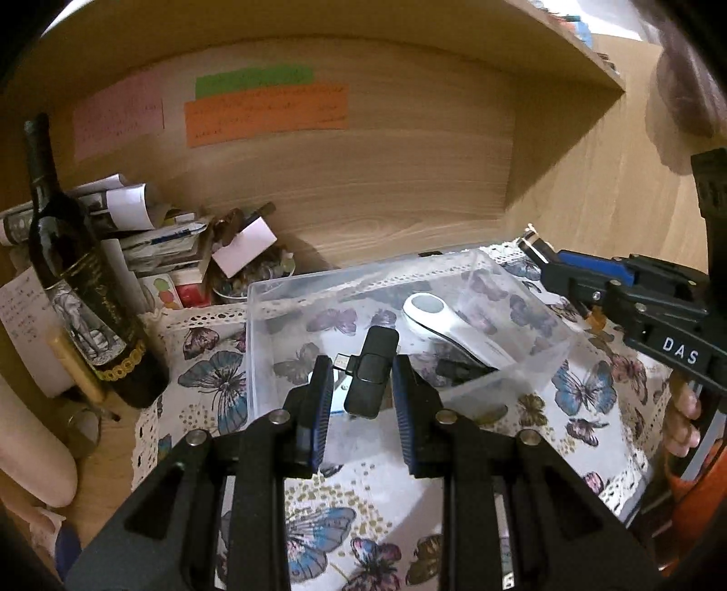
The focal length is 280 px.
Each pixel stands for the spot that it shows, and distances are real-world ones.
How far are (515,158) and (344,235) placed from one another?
13.89 inches

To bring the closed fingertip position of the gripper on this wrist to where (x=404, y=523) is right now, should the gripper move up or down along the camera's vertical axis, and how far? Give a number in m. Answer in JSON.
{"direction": "down", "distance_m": 0.125}

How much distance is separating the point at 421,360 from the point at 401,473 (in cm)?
11.9

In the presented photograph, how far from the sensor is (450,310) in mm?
278

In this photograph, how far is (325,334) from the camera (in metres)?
0.299

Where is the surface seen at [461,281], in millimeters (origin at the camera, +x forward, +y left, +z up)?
(345, -127, 16)

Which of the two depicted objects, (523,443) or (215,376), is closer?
(523,443)

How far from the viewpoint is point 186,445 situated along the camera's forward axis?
62 millimetres

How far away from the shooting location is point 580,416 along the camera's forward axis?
0.653ft

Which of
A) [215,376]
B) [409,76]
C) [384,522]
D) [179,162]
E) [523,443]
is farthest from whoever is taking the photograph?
[409,76]

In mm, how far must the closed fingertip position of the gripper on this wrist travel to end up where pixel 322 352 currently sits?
156

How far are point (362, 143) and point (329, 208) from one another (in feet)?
0.338

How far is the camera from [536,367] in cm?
18.8

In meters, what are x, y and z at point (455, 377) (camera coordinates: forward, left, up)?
(0.252, -0.089, -0.081)

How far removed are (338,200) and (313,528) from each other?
0.377m

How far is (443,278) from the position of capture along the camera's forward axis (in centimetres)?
34.3

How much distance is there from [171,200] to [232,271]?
0.452ft

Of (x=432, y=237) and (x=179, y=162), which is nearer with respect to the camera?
(x=179, y=162)

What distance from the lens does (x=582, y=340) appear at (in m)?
0.279

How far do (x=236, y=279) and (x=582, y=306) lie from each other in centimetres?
32.3

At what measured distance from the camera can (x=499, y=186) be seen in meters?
0.458

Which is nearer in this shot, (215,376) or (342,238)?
(215,376)

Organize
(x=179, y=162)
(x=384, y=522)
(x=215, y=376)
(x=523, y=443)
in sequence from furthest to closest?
1. (x=179, y=162)
2. (x=215, y=376)
3. (x=384, y=522)
4. (x=523, y=443)

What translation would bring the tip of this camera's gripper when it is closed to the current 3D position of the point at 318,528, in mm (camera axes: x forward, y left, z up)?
(11, 31, -127)

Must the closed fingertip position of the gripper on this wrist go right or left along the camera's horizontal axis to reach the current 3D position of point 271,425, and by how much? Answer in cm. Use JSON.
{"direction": "left", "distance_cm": 2.8}

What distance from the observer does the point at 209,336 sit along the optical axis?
26.6 cm

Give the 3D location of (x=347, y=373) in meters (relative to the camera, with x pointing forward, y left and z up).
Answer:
(0.125, 0.007, -0.036)
